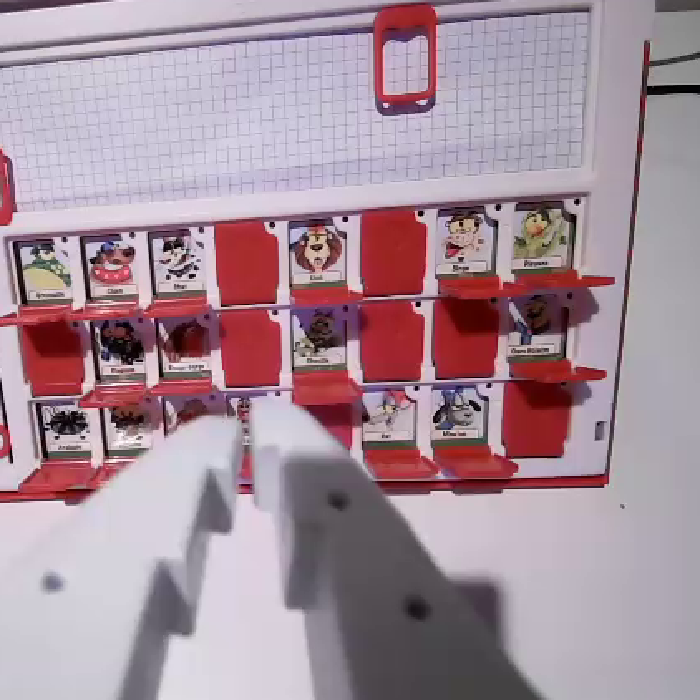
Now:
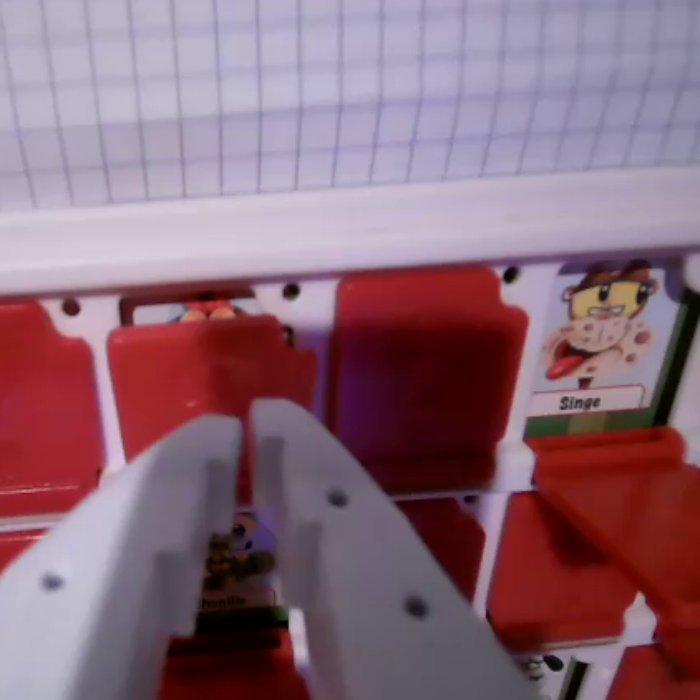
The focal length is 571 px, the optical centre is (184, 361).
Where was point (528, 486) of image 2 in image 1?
[439, 294]
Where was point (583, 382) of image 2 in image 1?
[460, 259]
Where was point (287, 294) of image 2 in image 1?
[344, 220]
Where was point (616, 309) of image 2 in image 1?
[467, 229]
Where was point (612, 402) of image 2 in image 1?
[474, 268]
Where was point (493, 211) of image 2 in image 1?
[410, 191]
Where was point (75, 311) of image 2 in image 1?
[273, 226]
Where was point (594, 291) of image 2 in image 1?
[457, 222]
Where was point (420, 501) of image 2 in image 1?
[396, 302]
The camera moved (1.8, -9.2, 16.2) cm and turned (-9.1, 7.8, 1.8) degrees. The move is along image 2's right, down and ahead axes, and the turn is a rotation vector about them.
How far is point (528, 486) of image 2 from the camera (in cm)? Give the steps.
In image 1: (439, 294)
Lens distortion: small
With the camera's turn undone = (439, 294) rotated by (9.1, -7.8, -1.8) degrees = (353, 198)
Shift in y = 198 − 486 = -288 px
Pixels from centre = 198 − 361 = -163 px
Depth = (focal length × move down − pixels from centre × move ahead) ÷ shift = (571 × (-9.2) − (-163) × 16.2) ÷ (-288) = (-5253.2 − (-2640.6)) ÷ (-288) = -2612.6 ÷ (-288) = 9.1 cm
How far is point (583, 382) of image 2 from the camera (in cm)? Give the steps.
In image 1: (460, 259)
Lens distortion: small
With the camera's turn undone = (460, 259) rotated by (9.1, -7.8, -1.8) degrees = (374, 163)
Shift in y = 163 − 382 = -219 px
Pixels from centre = 163 − 361 = -198 px
Depth = (focal length × move down − pixels from centre × move ahead) ÷ shift = (571 × (-9.2) − (-198) × 16.2) ÷ (-219) = (-5253.2 − (-3207.6)) ÷ (-219) = -2045.6 ÷ (-219) = 9.3 cm
